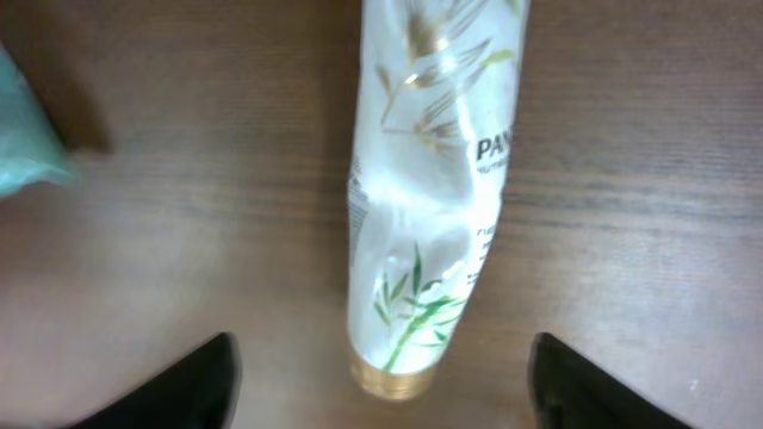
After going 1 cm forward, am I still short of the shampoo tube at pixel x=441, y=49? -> yes
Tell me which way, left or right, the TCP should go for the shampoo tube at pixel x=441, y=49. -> right
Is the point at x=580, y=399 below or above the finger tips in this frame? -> below
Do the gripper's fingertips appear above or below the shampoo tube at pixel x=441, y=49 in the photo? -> below
